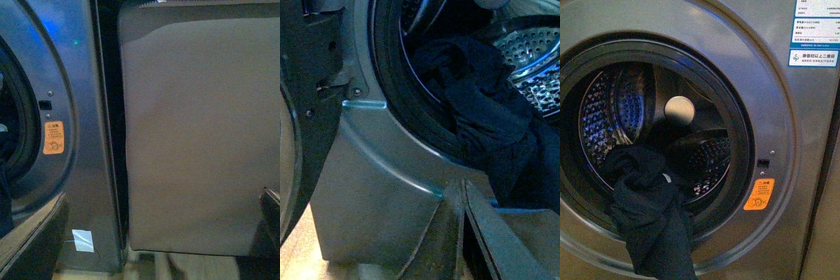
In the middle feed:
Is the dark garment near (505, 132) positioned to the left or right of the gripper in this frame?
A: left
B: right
B
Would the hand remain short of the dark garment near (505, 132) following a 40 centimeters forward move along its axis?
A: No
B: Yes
A
